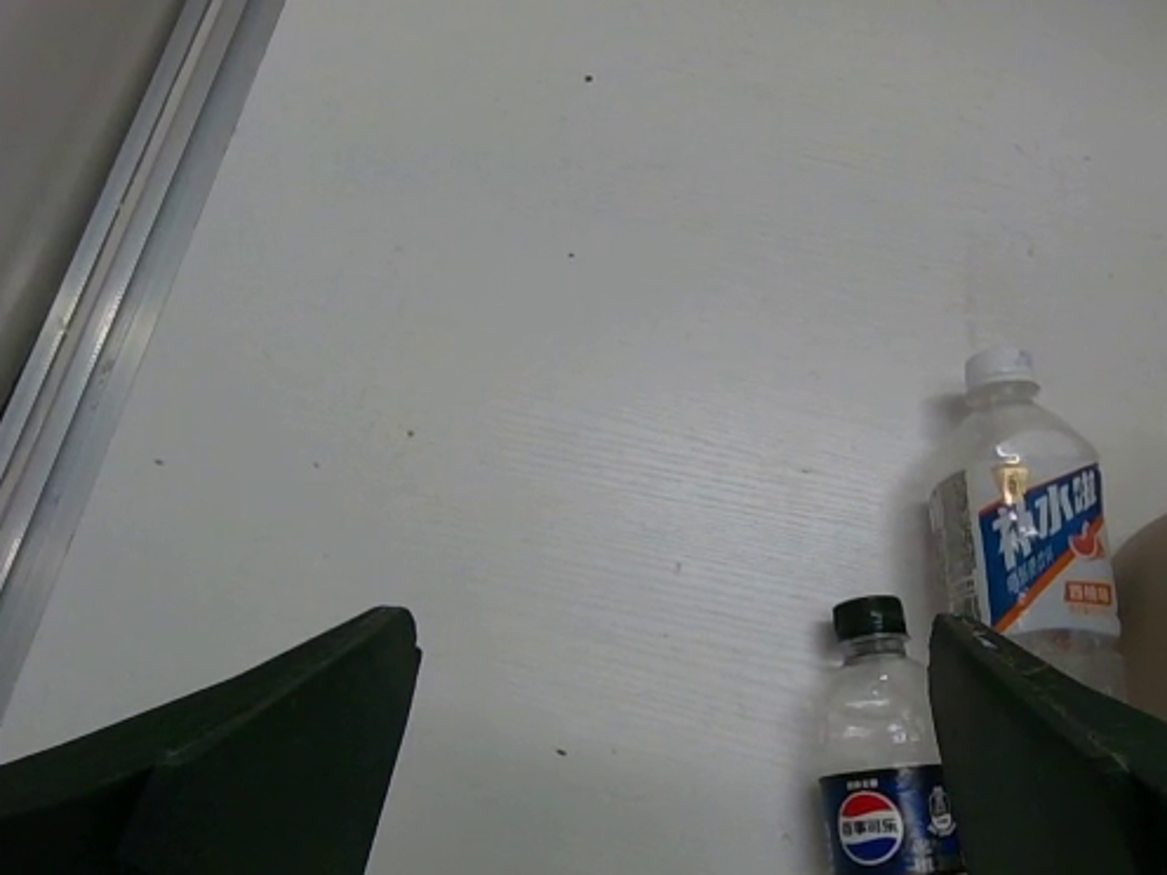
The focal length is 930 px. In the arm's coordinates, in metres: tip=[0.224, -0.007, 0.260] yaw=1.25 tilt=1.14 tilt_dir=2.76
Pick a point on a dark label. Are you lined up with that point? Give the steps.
Dark label: at (892, 831)
Where the gripper would land, going straight down: (613, 717)
Gap right in the image ≈ 0.103 m
Gap up in the image ≈ -0.044 m
Image right, in the arm's axes = (cos(yaw), sin(yaw)) = (cos(1.25), sin(1.25)) = (0.315, 0.949)
Image up, in the arm's axes = (-sin(yaw), cos(yaw)) = (-0.949, 0.315)
Move = gap right × image right + gap up × image up = 0.103 × (0.315, 0.949) + (-0.044) × (-0.949, 0.315) = (0.074, 0.084) m
Goal = tip + move = (0.224, -0.007) + (0.074, 0.084) = (0.298, 0.077) m
Distance to move = √(0.074² + 0.084²) = 0.112 m
Lined up (within 0.02 m)? 0.112 ≥ 0.02, so no
